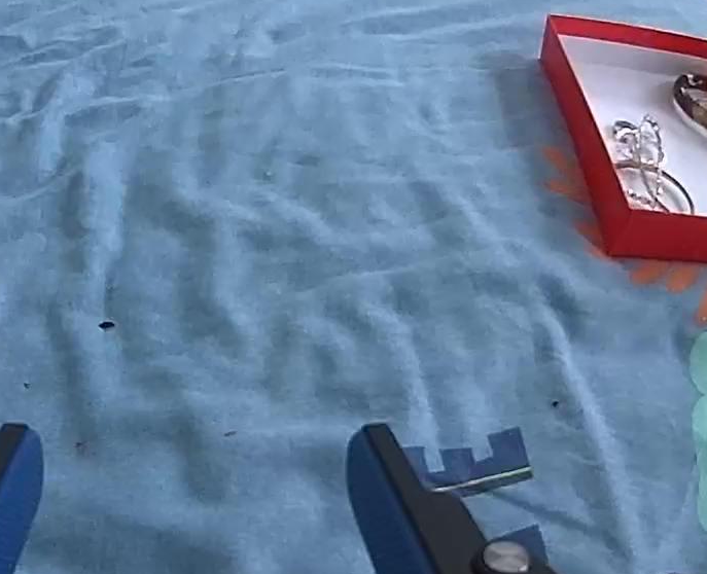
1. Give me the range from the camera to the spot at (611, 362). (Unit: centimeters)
The spot at (611, 362) sits 28.8 cm from the camera.
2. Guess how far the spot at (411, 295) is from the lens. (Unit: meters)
The spot at (411, 295) sits 0.301 m from the camera.
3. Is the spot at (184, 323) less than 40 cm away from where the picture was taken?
yes
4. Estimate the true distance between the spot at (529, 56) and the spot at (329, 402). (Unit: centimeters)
distance from the spot at (529, 56) to the spot at (329, 402) is roughly 32.8 cm
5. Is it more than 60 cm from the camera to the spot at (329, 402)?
no
